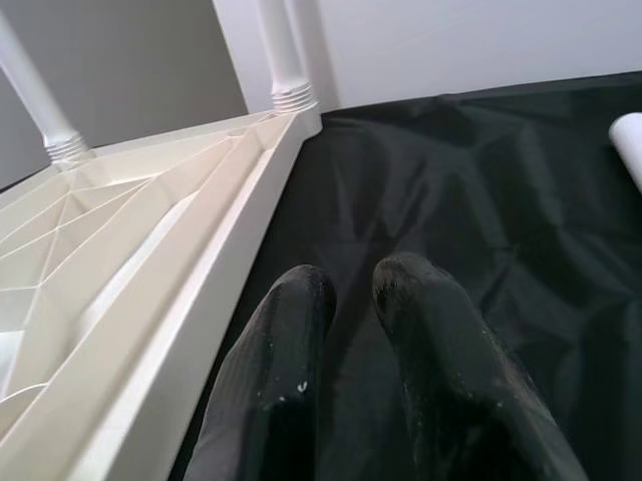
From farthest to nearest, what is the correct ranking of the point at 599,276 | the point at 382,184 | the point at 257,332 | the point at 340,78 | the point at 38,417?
1. the point at 340,78
2. the point at 382,184
3. the point at 599,276
4. the point at 38,417
5. the point at 257,332

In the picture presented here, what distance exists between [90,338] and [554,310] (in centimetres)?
20.7

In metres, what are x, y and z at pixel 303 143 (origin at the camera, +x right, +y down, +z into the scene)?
(-0.021, -0.106, 0.469)

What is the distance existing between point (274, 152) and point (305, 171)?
5.4 cm

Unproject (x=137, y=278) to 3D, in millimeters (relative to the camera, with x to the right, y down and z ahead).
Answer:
(-92, 21, 202)

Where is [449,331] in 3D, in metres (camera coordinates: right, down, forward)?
(0.020, 0.015, 0.064)

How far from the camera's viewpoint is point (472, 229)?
25.8 centimetres

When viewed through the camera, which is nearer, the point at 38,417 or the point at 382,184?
the point at 38,417

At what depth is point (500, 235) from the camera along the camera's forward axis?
24.7 cm

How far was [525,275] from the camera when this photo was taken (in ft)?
0.705

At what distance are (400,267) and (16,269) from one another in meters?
0.307

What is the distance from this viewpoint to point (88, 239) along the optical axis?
27.8 centimetres

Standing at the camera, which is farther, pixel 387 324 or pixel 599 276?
pixel 599 276

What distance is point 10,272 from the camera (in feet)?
0.928

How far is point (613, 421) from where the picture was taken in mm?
142

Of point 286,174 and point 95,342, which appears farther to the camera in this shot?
point 286,174

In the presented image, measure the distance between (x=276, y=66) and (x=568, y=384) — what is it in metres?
0.403

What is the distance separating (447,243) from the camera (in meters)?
0.252

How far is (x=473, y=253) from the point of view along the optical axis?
0.781 feet

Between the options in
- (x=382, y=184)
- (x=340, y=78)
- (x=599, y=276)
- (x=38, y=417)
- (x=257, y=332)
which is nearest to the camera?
(x=257, y=332)

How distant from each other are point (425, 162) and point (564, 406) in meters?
0.241

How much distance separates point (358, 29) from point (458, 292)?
466 mm

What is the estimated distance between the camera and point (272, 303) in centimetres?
7.6
